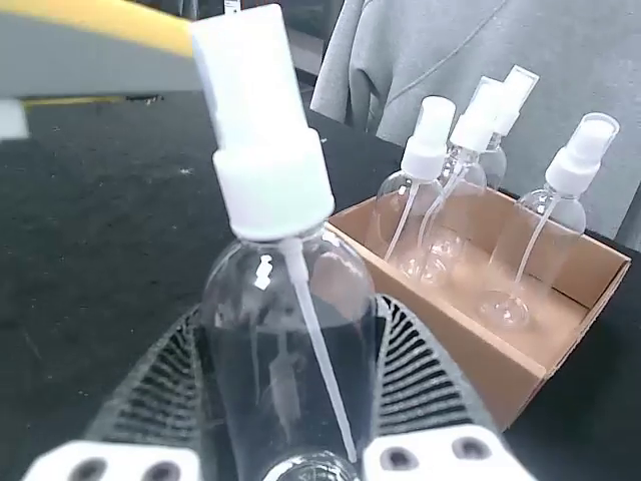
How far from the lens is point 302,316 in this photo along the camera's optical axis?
100mm

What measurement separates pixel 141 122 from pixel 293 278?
0.444m

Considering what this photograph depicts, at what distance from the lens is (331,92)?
2.341 feet

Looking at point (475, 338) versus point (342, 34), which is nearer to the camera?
point (475, 338)

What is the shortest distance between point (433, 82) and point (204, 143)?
14.23 inches

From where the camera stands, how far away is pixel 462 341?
0.239 meters

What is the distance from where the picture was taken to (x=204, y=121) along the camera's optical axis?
501 mm

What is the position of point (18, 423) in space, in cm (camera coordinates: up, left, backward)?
(-9.3, 14.7, -22.5)

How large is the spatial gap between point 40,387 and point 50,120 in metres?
0.324

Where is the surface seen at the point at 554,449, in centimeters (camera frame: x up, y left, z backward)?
(-11.2, -12.6, -24.0)

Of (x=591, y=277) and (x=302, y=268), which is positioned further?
(x=591, y=277)

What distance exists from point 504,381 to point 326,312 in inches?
6.54

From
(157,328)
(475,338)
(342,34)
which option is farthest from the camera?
(342,34)

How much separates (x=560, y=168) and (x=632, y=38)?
1.306 feet

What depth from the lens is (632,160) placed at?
0.549 m

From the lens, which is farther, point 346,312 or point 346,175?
point 346,175

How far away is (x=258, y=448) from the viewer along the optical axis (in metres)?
0.109

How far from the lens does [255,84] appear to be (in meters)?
0.082

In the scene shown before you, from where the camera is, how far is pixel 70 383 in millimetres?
244

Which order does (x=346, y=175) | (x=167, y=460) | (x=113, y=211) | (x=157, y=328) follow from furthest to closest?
(x=346, y=175)
(x=113, y=211)
(x=157, y=328)
(x=167, y=460)

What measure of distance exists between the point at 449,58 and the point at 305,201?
2.037 feet

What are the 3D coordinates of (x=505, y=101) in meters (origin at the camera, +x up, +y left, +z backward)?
(0.084, -0.119, -0.286)

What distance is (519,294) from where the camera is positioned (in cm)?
31.4
